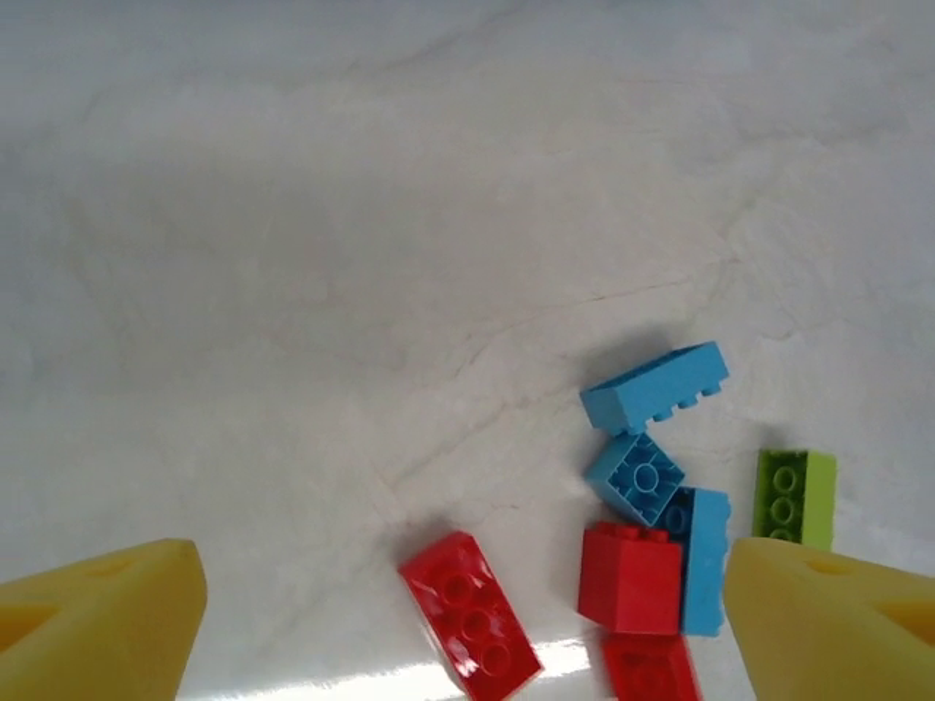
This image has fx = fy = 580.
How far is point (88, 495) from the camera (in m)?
0.211
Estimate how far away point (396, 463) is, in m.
0.250
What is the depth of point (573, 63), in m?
0.314
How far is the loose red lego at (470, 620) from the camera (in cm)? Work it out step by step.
Actual size ≈ 3.4 cm
Opposite edges: (432, 640), (507, 601)
Apparent size = √((507 - 432)² + (640 - 601)²) = 85 px
Depth = focal length × actual size / apparent size = 580 × 3.4 / 85 = 23.2 cm
